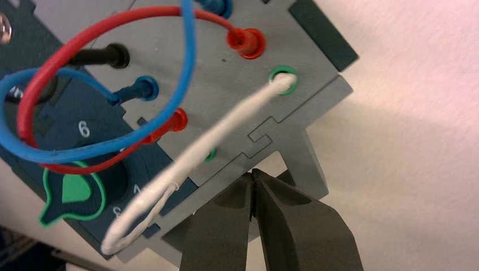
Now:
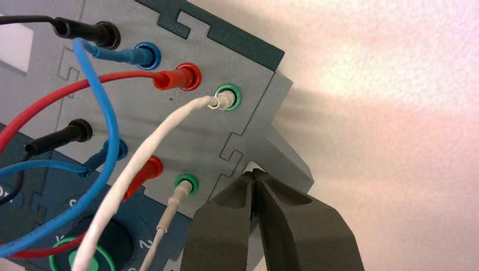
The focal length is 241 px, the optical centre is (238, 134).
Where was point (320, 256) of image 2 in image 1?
on the gripper
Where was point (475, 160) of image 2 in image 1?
out of view
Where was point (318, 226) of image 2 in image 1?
on the gripper
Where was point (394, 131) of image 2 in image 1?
out of view
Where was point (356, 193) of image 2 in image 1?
[462, 102]
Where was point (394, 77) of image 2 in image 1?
out of view
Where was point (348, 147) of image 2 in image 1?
[463, 34]
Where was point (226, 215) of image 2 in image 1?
on the gripper
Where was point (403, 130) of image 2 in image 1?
out of view
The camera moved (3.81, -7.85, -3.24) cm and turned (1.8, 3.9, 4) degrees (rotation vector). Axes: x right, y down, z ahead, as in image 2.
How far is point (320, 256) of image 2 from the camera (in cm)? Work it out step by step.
Match in image 1: it moves with the camera, so can't triangulate
Depth ~ 7.0 cm
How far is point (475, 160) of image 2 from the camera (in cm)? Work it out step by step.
Match in image 1: out of view, so can't triangulate
Depth ~ 18.5 cm
